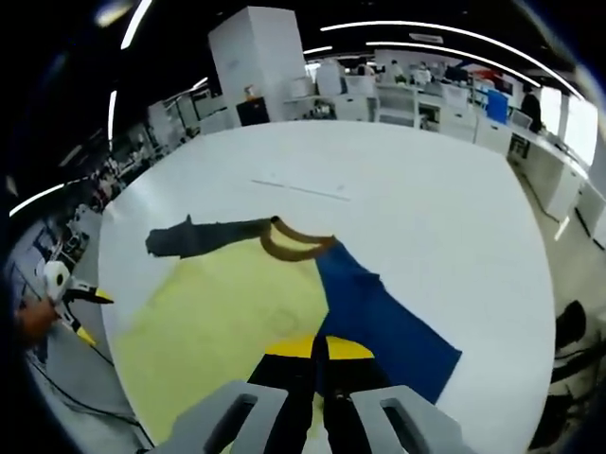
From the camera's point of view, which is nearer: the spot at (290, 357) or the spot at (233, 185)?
the spot at (290, 357)
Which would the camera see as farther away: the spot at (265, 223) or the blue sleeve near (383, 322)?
the spot at (265, 223)
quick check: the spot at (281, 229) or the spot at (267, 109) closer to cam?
the spot at (281, 229)
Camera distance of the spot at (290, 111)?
about 243.6 cm
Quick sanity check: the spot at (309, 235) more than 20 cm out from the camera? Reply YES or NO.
YES
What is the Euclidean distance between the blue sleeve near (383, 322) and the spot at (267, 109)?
about 292.9 cm
